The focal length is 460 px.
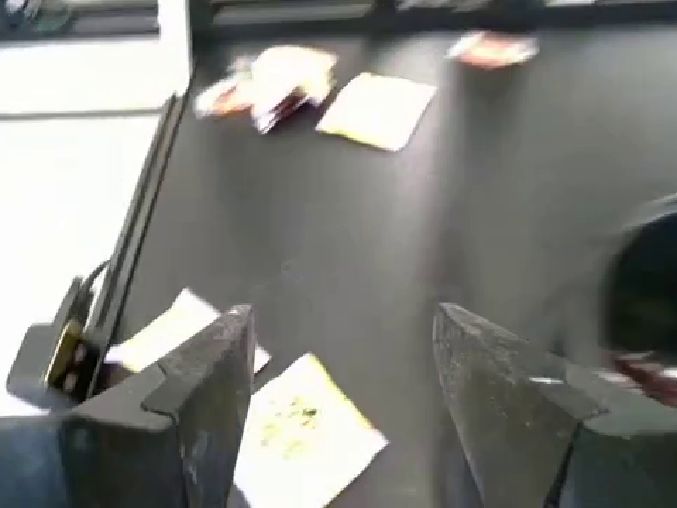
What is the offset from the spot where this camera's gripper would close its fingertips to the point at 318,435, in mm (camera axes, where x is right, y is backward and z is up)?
(-14, -159, -88)

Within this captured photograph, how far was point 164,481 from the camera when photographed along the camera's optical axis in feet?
0.176

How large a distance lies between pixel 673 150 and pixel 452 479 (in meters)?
0.339

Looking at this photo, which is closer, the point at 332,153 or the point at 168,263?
the point at 168,263

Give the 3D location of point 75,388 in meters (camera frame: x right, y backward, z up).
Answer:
(-0.162, -0.268, -0.083)

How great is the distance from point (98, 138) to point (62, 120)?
0.057 m

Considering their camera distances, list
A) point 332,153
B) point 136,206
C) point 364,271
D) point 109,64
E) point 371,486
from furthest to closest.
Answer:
point 109,64 > point 332,153 > point 136,206 > point 364,271 > point 371,486

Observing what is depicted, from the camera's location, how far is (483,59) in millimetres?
484

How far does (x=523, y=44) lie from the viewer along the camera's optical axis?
0.498 m

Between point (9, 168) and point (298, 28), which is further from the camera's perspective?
point (298, 28)

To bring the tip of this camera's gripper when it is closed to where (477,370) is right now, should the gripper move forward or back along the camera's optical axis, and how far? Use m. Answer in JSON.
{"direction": "back", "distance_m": 0.022}

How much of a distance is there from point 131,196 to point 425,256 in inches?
10.05

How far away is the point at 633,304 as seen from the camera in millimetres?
268

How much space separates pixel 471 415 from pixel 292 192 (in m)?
0.316

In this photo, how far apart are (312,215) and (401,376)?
5.81 inches

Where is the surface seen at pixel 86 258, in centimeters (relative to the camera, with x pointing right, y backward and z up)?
(-20.4, -35.6, -0.4)

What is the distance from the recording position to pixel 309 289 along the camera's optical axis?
1.102 ft

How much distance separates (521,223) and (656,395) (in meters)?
0.144

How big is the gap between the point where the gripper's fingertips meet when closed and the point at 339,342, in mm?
207

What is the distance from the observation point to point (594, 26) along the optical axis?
1.699ft

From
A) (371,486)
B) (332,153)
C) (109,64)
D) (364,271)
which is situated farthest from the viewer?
(109,64)

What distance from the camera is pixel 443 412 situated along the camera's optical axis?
0.939 ft

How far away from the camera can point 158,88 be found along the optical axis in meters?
0.481

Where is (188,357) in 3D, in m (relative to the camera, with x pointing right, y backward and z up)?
(-0.025, -0.074, -0.017)

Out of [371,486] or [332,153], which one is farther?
[332,153]

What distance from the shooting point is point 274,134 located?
431 mm

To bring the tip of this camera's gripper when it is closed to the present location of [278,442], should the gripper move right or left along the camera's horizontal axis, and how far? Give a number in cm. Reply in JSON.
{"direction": "left", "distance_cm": 3.7}
